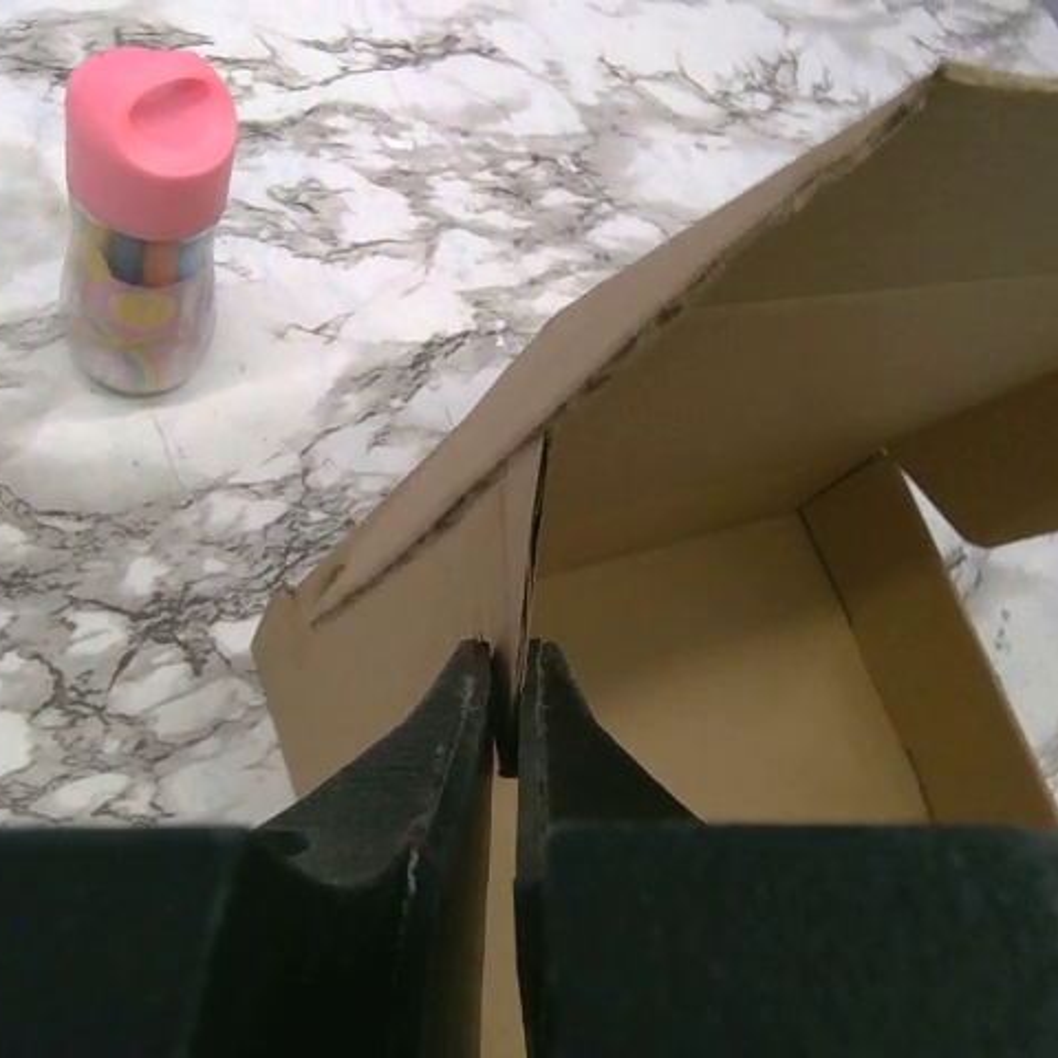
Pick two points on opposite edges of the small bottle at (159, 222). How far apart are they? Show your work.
Actual span ≈ 3.9 cm
Endpoints: (71, 220), (215, 224)
Span in pixels = √((215 - 71)² + (224 - 220)²) = 144 px
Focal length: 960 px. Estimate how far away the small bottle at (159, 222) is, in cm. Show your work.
Depth = focal length × actual span / span in pixels = 960 × 3.9 / 144 = 26.0 cm
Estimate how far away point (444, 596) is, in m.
0.173
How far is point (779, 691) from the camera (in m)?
0.391
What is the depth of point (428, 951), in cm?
6.3
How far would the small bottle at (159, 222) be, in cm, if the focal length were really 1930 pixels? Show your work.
Depth = focal length × actual span / span in pixels = 1930 × 3.9 / 144 = 52.3 cm
